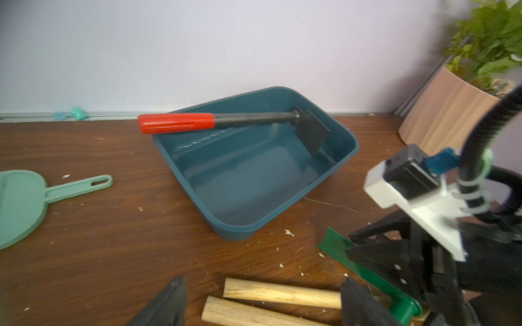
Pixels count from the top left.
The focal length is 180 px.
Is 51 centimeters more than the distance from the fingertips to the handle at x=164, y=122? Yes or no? yes
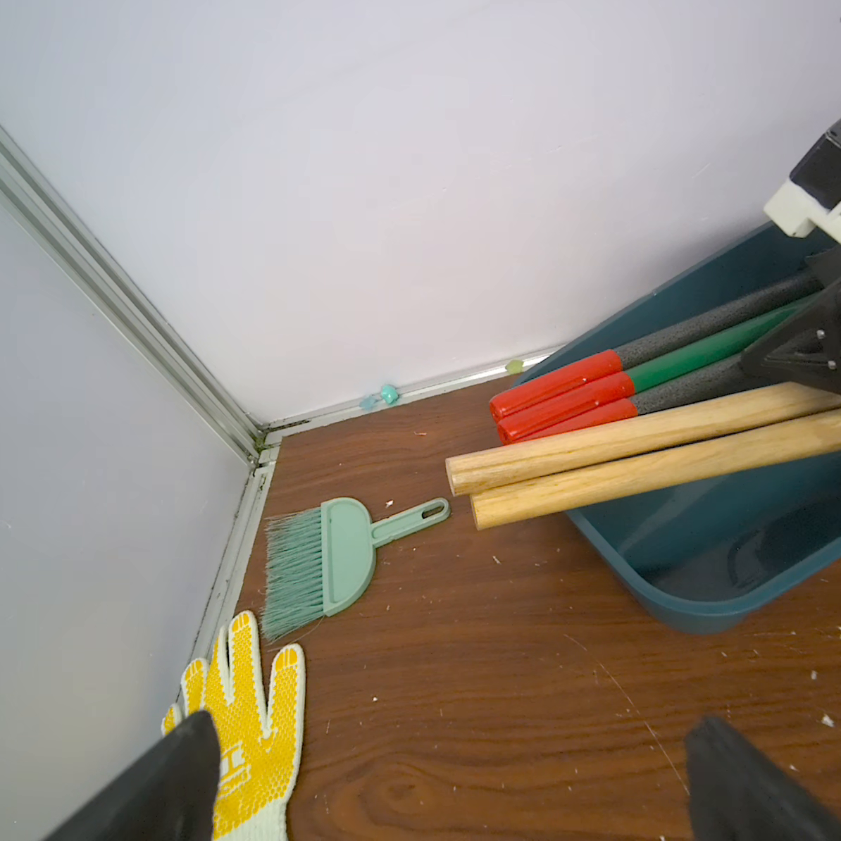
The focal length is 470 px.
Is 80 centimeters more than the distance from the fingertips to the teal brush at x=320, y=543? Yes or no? yes
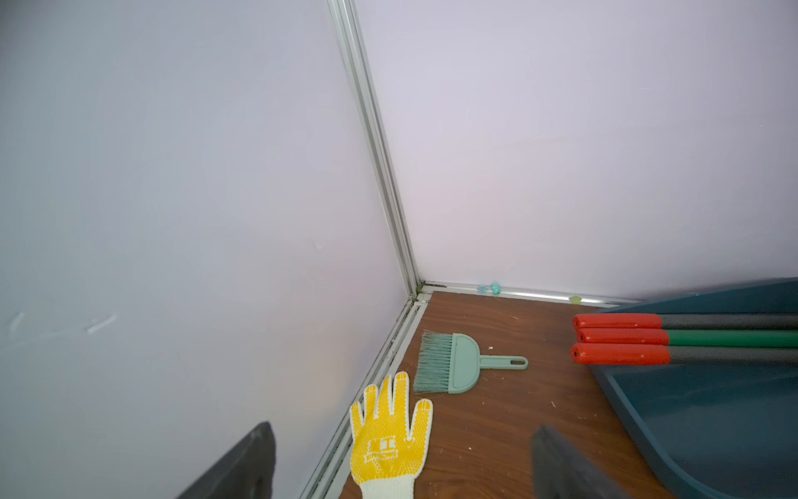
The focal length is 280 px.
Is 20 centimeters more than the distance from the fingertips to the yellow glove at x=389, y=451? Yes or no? no
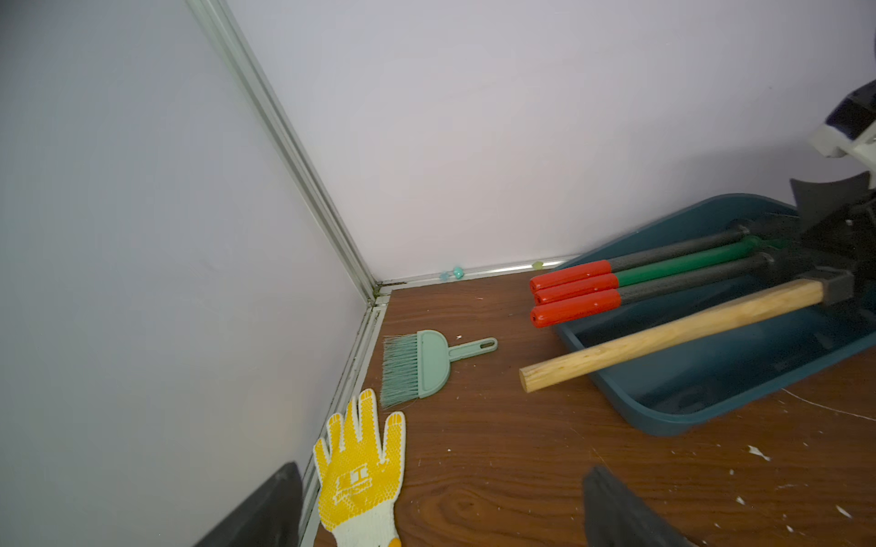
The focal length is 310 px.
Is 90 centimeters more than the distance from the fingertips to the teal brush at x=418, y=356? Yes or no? yes
